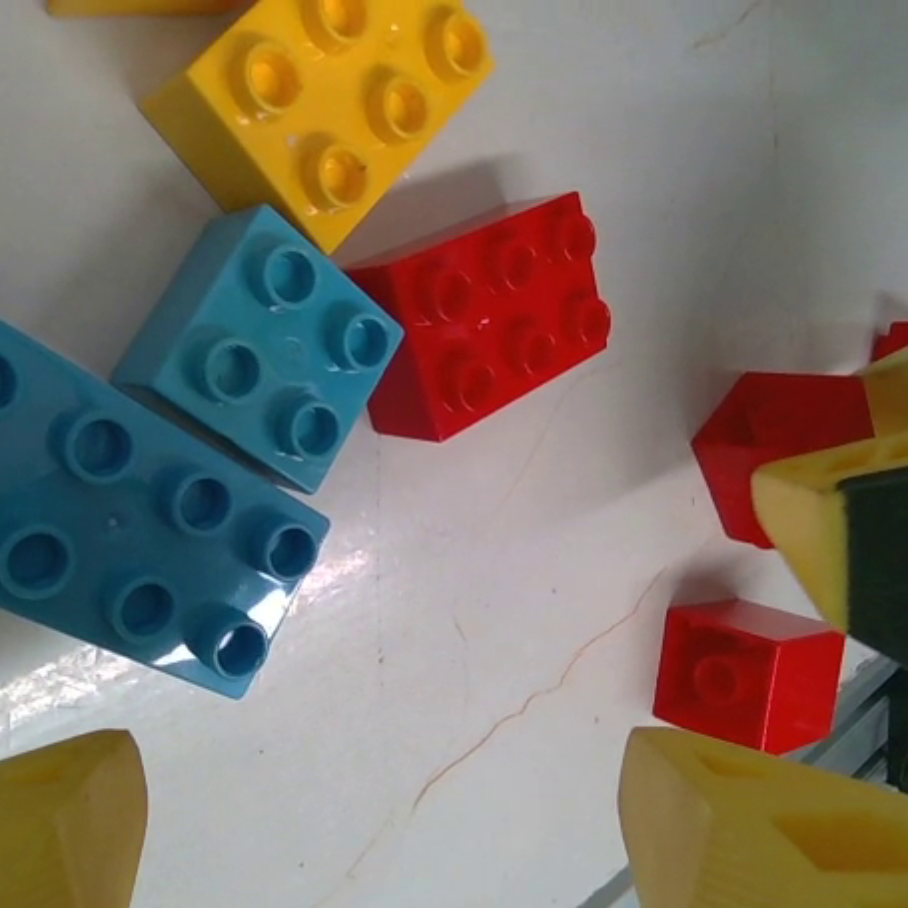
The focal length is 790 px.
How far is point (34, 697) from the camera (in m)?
0.12
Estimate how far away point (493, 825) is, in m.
0.19
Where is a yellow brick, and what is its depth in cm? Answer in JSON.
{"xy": [328, 100], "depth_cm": 11.4}
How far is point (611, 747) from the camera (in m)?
0.21
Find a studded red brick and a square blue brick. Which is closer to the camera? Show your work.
Studded red brick: at (495, 310), depth: about 13.9 cm
Square blue brick: at (256, 348), depth: about 10.9 cm
Depths: 10.9 < 13.9
Answer: square blue brick
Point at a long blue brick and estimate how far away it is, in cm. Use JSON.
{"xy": [58, 497], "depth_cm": 9.9}
